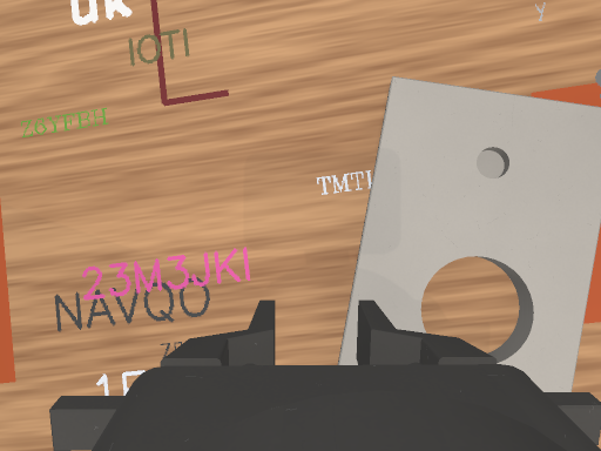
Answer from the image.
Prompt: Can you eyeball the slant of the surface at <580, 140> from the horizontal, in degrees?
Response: Approx. 0°.

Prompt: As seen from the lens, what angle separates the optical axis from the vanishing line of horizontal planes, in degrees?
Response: Approx. 83°.

